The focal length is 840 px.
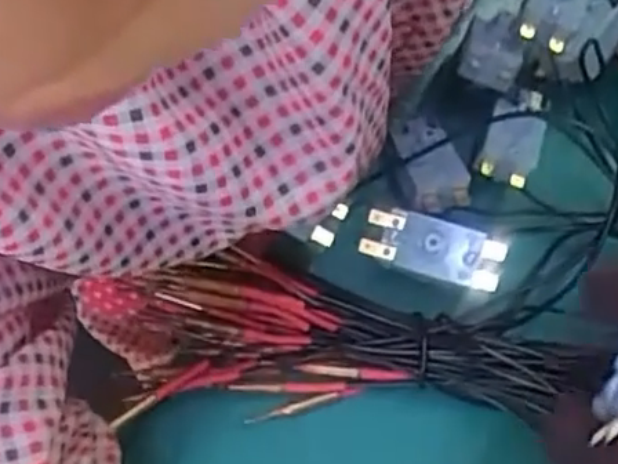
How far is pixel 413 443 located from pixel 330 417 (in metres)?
0.043

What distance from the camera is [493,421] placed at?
41.3cm

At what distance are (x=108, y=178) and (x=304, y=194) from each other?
0.236 ft

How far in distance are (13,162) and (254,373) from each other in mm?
176

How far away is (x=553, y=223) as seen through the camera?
0.420m

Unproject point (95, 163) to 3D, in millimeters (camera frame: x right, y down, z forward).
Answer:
(-75, -24, 291)

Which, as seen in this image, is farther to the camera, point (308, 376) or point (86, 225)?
point (308, 376)

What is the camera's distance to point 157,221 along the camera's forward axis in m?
0.327

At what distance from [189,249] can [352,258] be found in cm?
9.7

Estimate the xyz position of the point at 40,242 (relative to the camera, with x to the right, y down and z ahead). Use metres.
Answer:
(-0.087, 0.003, 0.269)

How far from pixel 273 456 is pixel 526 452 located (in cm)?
12.2

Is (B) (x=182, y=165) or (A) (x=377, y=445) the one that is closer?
(B) (x=182, y=165)

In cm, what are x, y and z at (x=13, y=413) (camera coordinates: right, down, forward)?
(-10.2, 6.3, 28.6)

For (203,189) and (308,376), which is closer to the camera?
(203,189)

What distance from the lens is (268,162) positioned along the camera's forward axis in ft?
1.013

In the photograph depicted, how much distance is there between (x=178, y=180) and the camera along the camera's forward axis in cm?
28.0

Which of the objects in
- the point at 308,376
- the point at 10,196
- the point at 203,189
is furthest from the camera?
the point at 308,376

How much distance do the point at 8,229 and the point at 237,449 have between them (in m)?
0.196

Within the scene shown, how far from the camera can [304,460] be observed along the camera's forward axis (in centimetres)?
41.4

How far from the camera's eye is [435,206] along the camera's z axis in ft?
1.336

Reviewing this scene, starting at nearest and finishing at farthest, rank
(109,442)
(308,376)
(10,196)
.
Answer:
1. (10,196)
2. (109,442)
3. (308,376)

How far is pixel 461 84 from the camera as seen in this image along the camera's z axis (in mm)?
440

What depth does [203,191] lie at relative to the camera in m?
0.287
